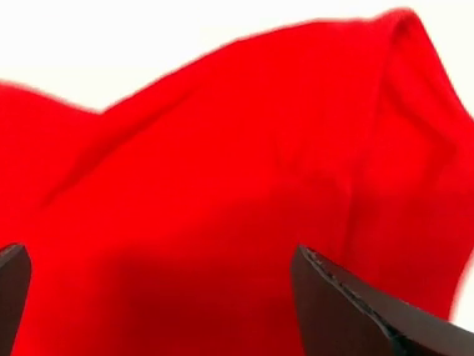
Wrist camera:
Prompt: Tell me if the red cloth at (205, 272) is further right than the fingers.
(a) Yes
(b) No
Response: (a)

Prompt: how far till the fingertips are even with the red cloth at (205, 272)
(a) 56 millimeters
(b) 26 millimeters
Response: (b)

